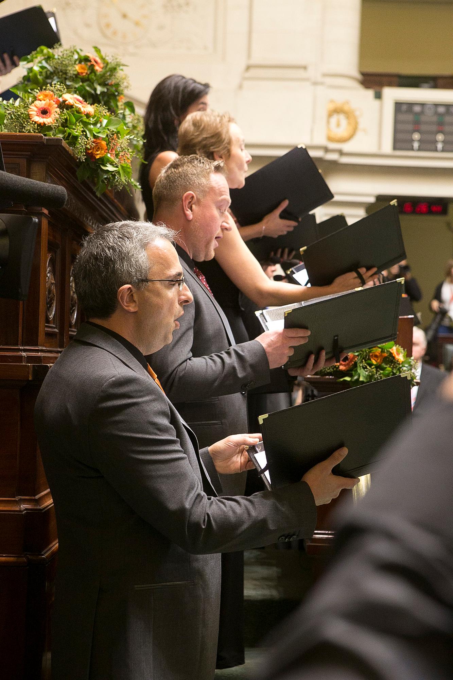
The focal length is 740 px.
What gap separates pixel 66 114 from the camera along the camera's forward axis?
2295 mm

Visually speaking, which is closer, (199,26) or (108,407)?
(108,407)

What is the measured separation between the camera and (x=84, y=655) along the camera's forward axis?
4.88 ft

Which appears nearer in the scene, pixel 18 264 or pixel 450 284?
pixel 18 264

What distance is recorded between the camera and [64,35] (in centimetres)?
969

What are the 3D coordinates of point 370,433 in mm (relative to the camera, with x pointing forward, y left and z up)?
(1585, -307, -200)

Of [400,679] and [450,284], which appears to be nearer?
[400,679]

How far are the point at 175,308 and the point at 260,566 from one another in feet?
9.43

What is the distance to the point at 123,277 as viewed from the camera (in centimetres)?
164

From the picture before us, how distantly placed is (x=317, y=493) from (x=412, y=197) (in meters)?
10.8

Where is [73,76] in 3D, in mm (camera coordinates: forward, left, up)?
(2826, 582, 1002)

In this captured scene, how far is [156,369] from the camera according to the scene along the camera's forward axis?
210cm

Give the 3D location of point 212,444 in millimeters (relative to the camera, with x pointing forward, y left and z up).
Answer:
(2107, 40, -296)

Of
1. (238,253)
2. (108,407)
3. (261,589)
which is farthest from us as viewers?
(261,589)

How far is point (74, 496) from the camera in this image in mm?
1522

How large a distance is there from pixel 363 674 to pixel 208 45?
1032 cm

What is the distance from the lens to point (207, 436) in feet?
7.41

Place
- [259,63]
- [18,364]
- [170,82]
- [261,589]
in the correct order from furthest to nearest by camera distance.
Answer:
[259,63] → [261,589] → [170,82] → [18,364]

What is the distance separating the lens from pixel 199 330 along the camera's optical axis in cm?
226

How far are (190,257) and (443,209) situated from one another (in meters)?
11.7

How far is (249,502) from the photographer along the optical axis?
5.08 ft

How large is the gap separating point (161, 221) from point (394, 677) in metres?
1.94

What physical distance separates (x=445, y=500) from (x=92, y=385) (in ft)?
3.79
